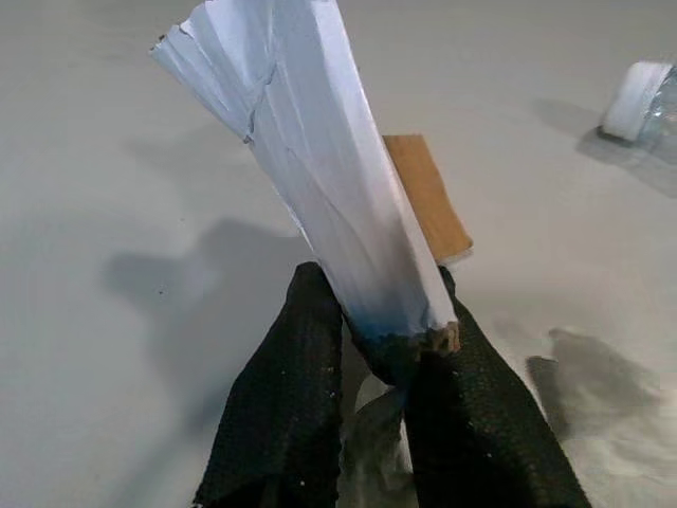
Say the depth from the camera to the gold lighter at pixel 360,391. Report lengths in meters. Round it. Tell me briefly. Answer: No gold lighter in view, so I can't say.
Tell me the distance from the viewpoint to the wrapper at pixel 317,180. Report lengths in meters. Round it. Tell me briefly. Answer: Estimated at 0.07 m.
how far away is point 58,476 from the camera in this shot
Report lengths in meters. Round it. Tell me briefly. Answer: The depth is 0.09 m.
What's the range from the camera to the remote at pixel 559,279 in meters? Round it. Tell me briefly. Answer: This photo doesn't show any remote.
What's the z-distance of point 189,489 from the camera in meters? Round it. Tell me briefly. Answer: I'd estimate 0.09 m.
